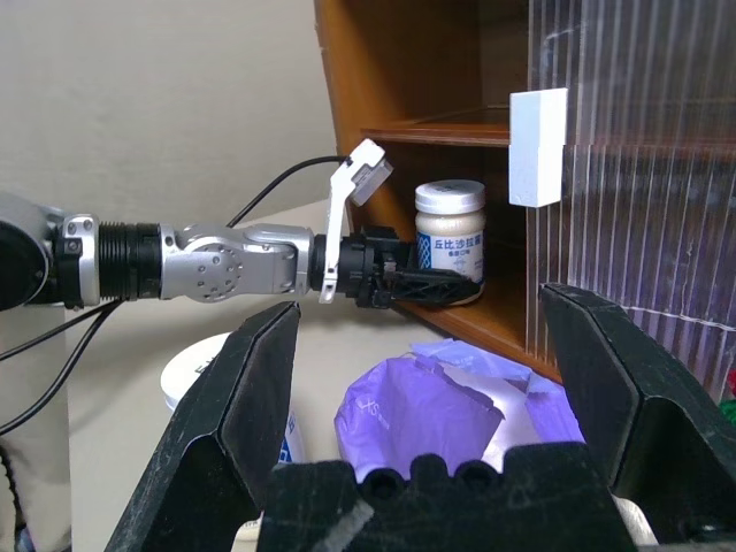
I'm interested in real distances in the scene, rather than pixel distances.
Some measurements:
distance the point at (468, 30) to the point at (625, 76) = 27.9 centimetres.
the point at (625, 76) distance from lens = 19.3 centimetres.
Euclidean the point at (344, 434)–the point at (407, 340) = 15.8 centimetres.
